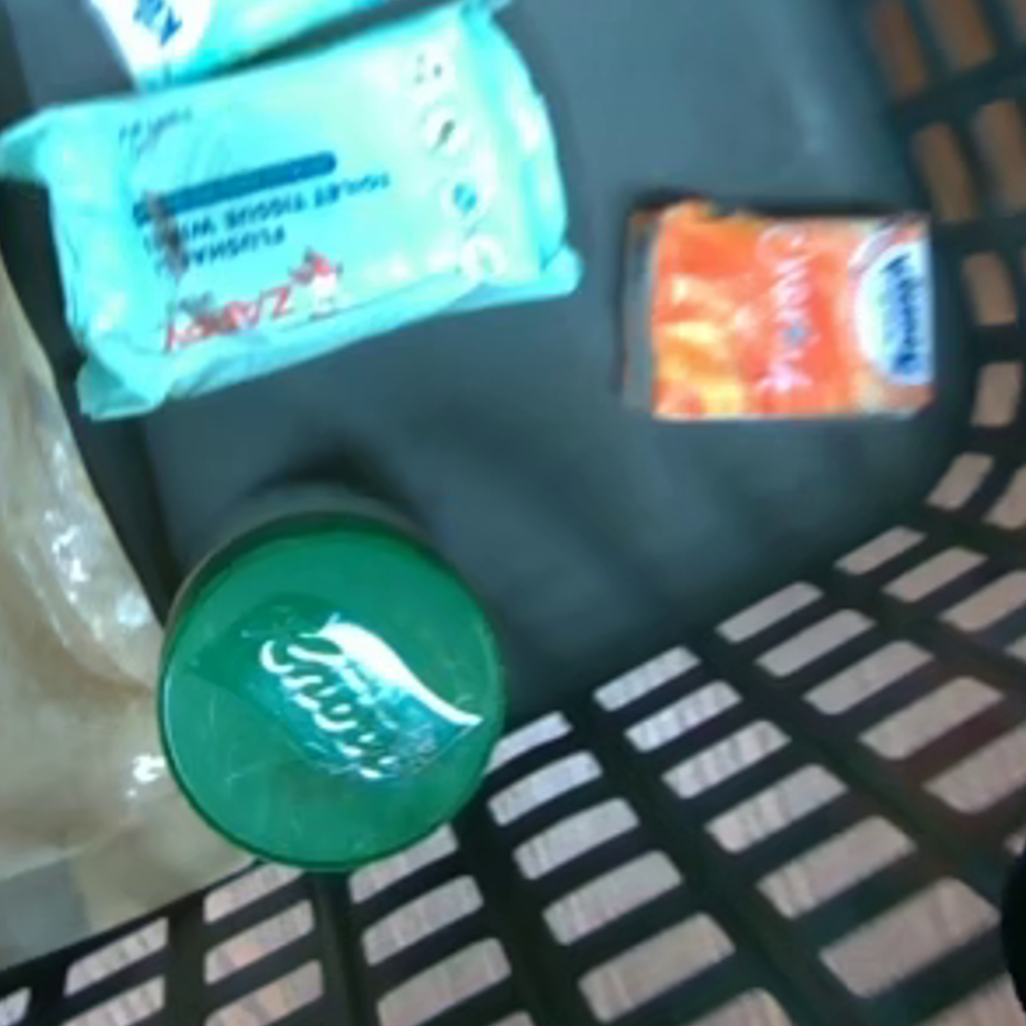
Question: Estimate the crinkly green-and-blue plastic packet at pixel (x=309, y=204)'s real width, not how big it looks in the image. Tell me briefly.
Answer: The crinkly green-and-blue plastic packet at pixel (x=309, y=204) is approximately 6.6 cm in width.

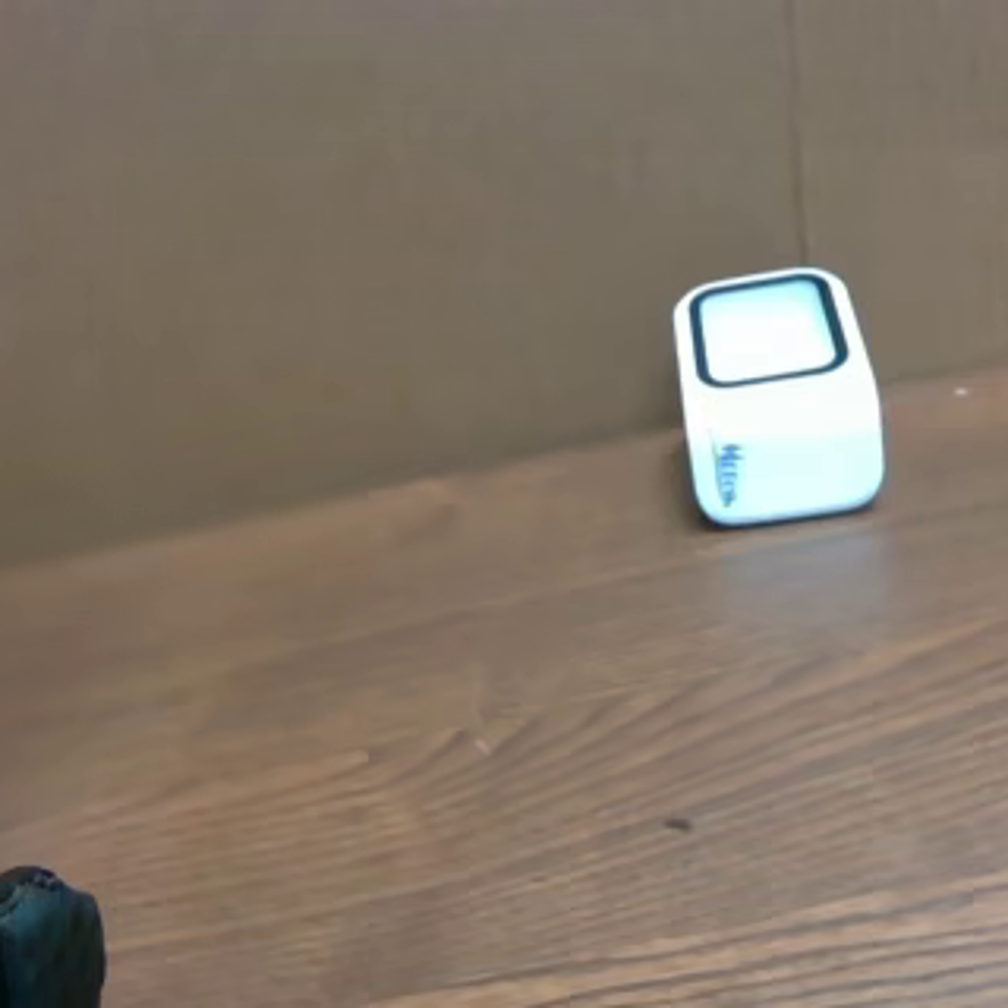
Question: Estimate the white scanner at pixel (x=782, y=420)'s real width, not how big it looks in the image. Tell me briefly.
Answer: The white scanner at pixel (x=782, y=420) is approximately 8.9 cm in width.

